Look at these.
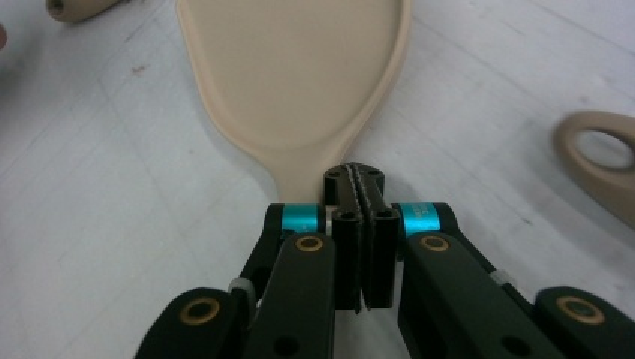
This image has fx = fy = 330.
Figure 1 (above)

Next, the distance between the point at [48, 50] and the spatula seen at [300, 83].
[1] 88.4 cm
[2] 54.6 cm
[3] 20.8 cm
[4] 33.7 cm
3

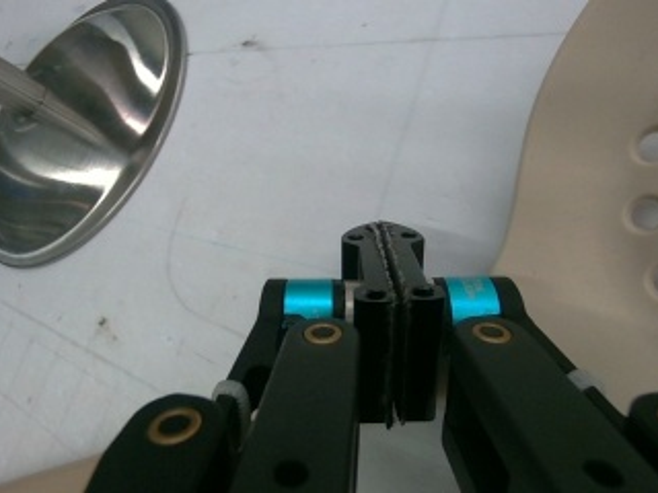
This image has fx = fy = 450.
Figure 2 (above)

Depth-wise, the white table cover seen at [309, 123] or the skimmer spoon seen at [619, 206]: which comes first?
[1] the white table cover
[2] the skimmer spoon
2

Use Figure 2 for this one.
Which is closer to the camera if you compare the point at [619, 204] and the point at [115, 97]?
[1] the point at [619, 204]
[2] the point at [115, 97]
1

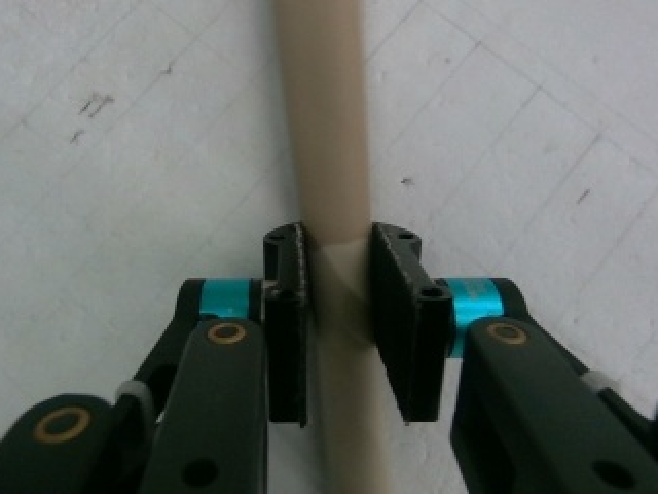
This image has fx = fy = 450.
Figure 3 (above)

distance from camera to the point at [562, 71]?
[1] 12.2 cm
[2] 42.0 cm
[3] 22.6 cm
1

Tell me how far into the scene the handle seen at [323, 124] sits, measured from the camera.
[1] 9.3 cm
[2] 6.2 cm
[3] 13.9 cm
1

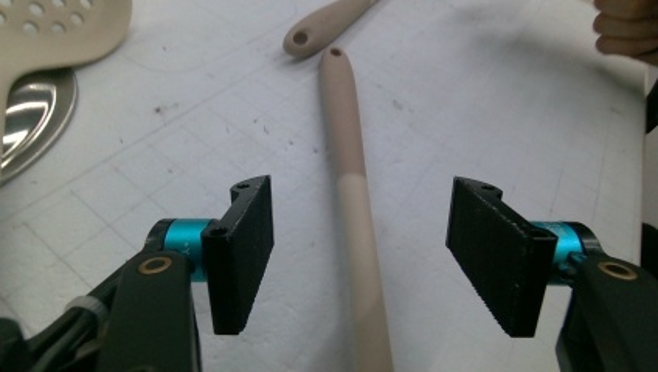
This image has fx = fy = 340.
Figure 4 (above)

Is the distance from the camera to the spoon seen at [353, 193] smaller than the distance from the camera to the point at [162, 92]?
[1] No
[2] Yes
2

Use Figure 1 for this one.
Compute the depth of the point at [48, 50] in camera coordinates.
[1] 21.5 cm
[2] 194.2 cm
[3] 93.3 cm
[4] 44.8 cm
1

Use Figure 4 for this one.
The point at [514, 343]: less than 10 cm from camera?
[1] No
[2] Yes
1

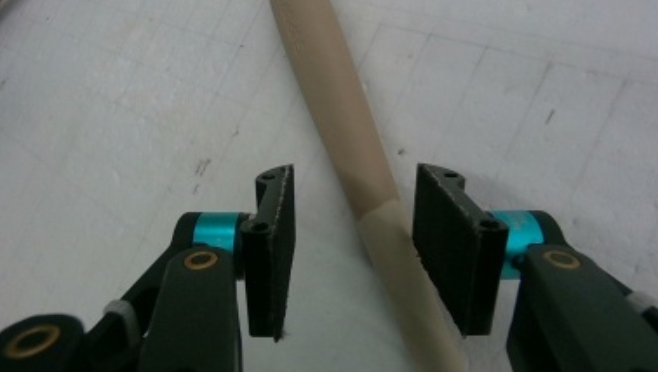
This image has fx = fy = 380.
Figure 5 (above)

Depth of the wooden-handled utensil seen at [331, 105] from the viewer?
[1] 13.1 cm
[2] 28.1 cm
1

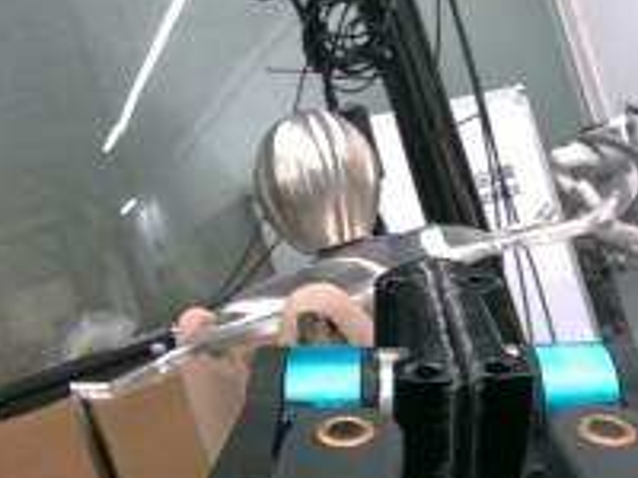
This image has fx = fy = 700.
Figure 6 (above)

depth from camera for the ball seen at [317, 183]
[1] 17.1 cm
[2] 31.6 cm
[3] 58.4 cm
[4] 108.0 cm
1

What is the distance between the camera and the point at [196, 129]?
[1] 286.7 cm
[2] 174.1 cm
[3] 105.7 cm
1

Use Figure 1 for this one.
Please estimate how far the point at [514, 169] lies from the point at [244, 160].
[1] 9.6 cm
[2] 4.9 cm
1

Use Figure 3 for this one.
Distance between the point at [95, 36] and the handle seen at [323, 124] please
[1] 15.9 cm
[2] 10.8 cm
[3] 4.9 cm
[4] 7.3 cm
4

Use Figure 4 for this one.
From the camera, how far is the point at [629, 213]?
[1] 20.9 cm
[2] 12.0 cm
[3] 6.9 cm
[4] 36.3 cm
1

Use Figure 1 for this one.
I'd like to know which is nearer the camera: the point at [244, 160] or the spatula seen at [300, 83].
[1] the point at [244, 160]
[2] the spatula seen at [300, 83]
2

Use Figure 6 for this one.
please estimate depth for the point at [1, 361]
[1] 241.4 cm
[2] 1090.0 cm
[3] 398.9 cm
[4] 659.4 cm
1

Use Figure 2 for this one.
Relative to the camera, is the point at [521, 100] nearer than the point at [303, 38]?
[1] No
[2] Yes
2

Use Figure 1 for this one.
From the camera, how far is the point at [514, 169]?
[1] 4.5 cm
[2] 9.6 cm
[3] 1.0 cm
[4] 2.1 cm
2

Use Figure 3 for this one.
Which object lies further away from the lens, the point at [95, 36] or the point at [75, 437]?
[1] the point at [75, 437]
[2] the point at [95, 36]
2

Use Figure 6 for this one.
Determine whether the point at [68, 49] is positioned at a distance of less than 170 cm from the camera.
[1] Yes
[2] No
2

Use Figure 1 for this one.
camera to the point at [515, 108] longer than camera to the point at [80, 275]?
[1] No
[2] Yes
1

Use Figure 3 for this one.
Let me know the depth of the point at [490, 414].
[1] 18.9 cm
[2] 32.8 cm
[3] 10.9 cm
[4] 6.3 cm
4

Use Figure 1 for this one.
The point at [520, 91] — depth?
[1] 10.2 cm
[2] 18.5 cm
1

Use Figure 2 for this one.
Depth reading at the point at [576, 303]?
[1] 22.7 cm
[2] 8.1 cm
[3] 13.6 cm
2

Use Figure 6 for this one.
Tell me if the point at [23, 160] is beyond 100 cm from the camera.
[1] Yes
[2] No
1

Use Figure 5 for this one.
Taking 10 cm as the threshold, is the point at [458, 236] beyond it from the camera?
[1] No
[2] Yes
1

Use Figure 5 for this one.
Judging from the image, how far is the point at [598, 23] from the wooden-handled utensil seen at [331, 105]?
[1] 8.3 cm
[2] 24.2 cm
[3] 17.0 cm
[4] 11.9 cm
1

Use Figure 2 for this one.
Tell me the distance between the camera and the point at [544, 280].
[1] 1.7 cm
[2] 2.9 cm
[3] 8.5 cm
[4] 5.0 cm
3

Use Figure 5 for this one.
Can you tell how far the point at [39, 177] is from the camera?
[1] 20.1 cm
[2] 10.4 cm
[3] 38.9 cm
1

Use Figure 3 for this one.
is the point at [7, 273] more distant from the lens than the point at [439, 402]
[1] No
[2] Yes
2

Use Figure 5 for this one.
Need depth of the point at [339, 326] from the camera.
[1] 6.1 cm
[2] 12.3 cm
2

